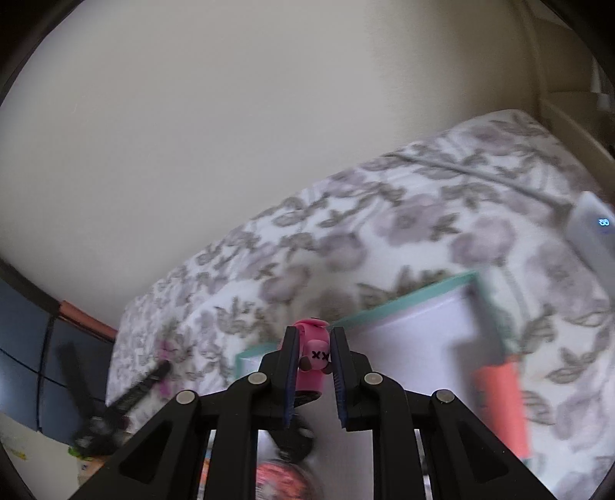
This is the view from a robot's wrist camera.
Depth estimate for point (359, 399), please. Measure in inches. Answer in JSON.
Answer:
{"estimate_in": 2.9}
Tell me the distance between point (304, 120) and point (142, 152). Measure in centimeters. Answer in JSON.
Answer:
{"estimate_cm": 28.0}
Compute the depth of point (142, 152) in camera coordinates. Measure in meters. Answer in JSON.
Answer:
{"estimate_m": 0.291}
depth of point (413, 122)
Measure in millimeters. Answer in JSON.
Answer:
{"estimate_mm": 261}
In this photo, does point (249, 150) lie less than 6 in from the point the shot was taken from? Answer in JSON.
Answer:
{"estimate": false}
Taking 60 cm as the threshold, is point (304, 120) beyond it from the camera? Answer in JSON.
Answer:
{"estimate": false}
